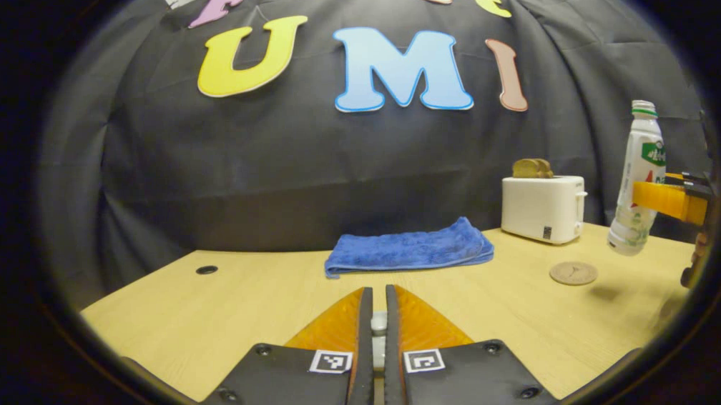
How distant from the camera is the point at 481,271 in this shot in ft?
1.218

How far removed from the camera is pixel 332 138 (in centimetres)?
52.0

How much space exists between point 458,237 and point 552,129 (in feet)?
2.083

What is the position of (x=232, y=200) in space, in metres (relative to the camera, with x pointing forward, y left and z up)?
(0.528, 0.334, 0.001)

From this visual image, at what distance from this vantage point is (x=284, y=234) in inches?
22.38

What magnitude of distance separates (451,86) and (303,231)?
1.971 ft

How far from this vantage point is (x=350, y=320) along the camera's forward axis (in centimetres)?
10.1

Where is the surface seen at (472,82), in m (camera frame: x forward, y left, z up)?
(0.525, -0.327, 0.398)

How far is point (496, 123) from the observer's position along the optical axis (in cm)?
54.8

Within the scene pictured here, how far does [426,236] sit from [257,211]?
0.429 metres

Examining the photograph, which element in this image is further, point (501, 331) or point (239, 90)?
point (239, 90)

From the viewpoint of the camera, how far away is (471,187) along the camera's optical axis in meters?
0.564

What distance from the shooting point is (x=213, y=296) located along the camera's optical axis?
1.078 ft

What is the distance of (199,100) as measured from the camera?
463 millimetres

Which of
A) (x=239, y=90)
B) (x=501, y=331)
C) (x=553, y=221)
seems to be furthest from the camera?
(x=239, y=90)

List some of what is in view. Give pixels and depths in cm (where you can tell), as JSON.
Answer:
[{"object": "folded towel", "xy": [409, 248], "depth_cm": 46.7}, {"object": "toaster", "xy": [543, 208], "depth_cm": 40.1}, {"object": "water bottle", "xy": [640, 173]}, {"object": "desk", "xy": [216, 312], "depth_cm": 27.9}, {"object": "coaster", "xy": [573, 273]}]

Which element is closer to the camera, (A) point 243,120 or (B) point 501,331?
(B) point 501,331

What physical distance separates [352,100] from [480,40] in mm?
555
